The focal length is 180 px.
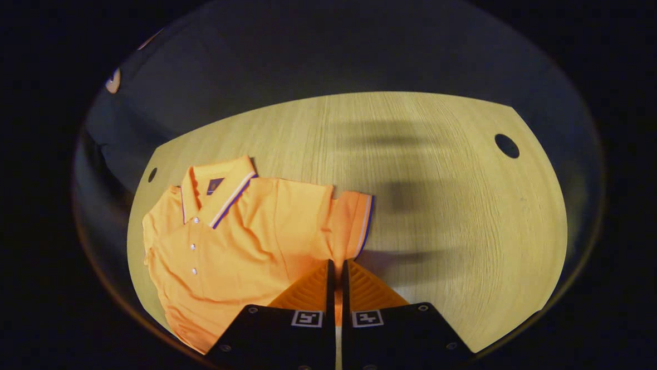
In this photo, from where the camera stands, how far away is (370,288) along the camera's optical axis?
0.293 feet

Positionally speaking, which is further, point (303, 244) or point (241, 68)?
point (241, 68)

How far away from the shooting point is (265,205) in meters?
0.198

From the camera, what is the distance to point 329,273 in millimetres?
116

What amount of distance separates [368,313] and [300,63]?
1.064 ft

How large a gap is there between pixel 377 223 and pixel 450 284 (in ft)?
0.348

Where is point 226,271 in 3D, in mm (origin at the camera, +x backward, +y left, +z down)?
(-162, 122, 115)

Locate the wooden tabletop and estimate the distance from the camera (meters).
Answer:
[450,205], 0.151 meters

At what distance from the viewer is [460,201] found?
150 millimetres

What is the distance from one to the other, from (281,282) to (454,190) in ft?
0.683

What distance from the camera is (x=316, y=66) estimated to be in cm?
21.8

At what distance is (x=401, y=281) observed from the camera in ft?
0.427

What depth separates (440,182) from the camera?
16.6cm

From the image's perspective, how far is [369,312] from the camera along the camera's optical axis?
6.0 cm

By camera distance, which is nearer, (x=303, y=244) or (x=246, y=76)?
(x=303, y=244)

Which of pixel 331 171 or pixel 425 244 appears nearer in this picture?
pixel 425 244

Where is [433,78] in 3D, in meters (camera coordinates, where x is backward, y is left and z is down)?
(-0.206, -0.171, -0.202)

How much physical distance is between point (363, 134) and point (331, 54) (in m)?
0.151
